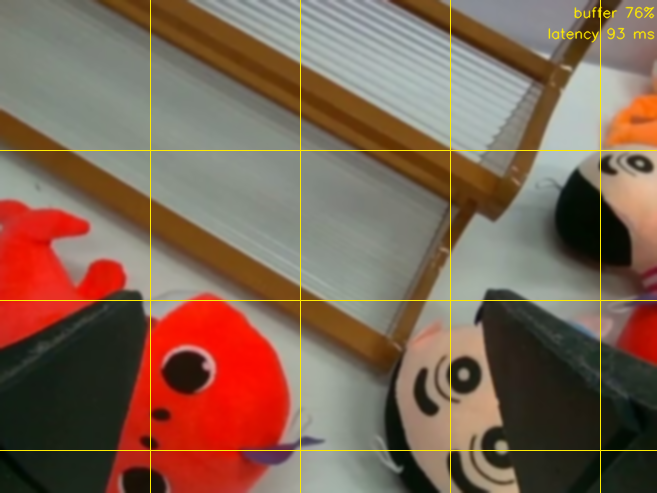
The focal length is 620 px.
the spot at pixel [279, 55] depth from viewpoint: 340 mm
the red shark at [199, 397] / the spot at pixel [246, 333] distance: 43 mm
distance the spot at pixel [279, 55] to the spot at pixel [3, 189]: 223 mm
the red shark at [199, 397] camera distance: 279 mm
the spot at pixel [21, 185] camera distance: 428 mm
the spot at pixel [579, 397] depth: 92 mm
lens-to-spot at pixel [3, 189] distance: 423 mm
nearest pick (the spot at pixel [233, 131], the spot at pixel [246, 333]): the spot at pixel [246, 333]
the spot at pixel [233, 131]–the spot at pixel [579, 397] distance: 443 mm
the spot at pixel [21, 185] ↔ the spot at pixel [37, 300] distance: 126 mm
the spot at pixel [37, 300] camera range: 340 mm
